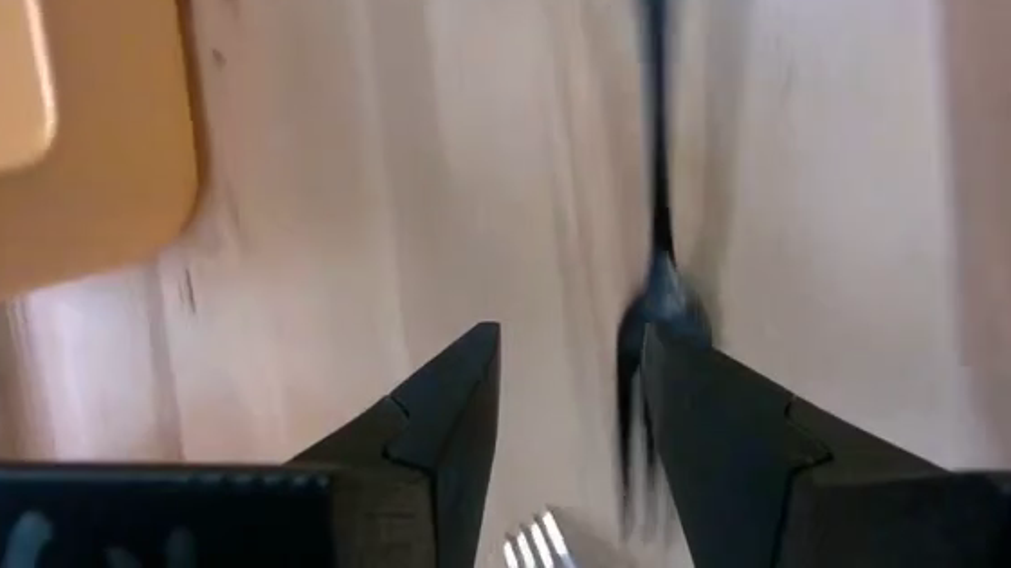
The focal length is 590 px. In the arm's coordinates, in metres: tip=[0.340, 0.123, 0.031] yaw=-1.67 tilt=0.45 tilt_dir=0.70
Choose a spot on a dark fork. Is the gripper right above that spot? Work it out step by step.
Dark fork: pixel (656, 190)
Spot straight below the gripper: (623, 315)
Error right in the image: about 0.008 m
Error up in the image: about 0.032 m
Image right, in the arm's axes = (cos(yaw), sin(yaw)) = (cos(-1.67), sin(-1.67)) = (-0.099, -0.995)
Image up, in the arm's axes = (-sin(yaw), cos(yaw)) = (0.995, -0.099)
Move = error right * image right + error up * image up = 0.008 * (-0.099, -0.995) + 0.032 * (0.995, -0.099) = (0.031, -0.011) m
Goal = tip + move = (0.340, 0.123) + (0.031, -0.011) = (0.371, 0.112) m
Length of the move = sqrt(0.031^2 + (-0.011)^2) = 0.033 m
Lined up (within 0.02 m)? 0.033 >= 0.02, so no
